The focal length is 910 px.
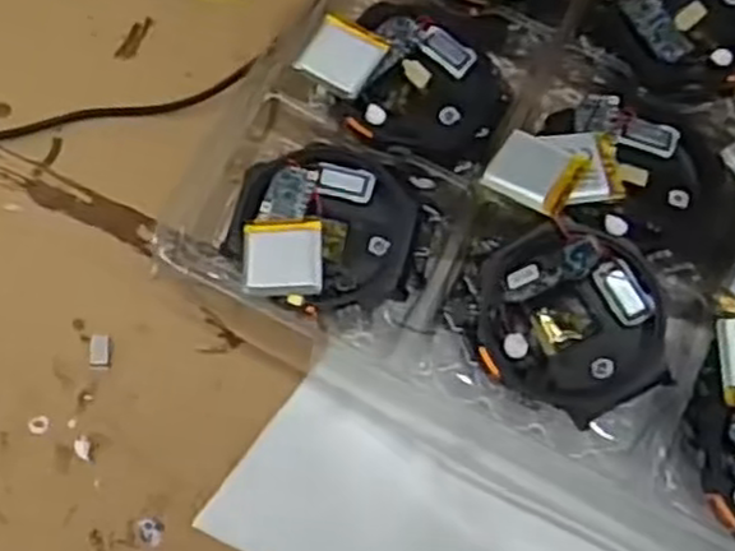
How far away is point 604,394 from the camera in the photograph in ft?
0.825

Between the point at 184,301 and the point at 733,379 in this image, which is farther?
the point at 184,301

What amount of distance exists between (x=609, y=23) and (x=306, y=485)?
0.556 ft

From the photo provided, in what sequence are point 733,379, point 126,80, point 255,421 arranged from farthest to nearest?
point 126,80
point 255,421
point 733,379

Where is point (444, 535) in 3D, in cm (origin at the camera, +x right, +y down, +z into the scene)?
(2.1, 7.4, 26.4)

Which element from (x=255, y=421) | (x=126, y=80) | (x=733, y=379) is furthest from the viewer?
(x=126, y=80)

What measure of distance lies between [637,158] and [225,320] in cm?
13.4

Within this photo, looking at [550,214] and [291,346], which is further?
[291,346]

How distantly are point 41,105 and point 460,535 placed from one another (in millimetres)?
198

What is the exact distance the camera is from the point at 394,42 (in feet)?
0.924

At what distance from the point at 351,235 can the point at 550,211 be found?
2.19 inches

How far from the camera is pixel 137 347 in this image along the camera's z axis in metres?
0.279

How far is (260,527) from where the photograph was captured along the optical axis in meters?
0.263

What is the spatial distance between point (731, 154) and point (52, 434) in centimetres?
22.3

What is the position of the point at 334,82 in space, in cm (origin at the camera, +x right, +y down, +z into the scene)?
(-1.0, -5.7, 26.9)

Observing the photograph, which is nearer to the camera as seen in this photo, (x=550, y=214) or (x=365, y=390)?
(x=550, y=214)

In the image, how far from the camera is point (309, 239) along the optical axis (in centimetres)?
25.0

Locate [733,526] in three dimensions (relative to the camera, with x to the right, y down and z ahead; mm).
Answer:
(91, 63, 240)

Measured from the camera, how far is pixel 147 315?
11.14 inches

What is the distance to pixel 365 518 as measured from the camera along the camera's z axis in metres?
0.265

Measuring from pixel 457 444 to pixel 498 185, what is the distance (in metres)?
0.077

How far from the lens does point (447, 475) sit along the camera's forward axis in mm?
270

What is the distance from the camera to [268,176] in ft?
0.856
